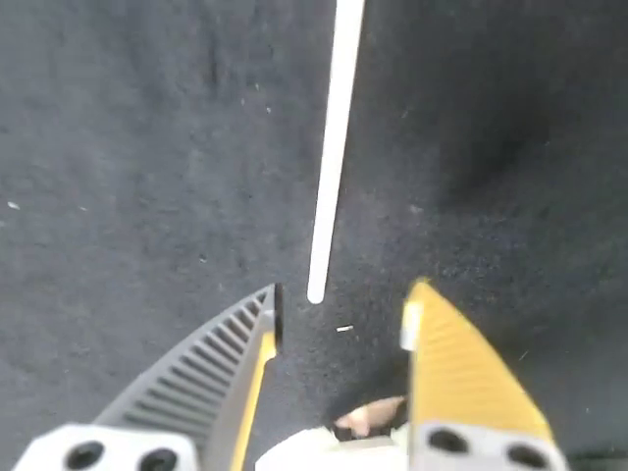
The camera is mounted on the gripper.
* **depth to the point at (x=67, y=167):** 137 millimetres
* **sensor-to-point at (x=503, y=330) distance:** 186 millimetres
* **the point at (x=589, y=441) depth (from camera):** 243 millimetres
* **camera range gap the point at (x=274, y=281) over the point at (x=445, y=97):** 39 millimetres
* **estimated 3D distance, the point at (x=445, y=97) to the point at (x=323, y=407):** 153 millimetres
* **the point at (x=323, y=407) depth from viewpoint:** 214 millimetres
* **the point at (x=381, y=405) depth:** 216 millimetres
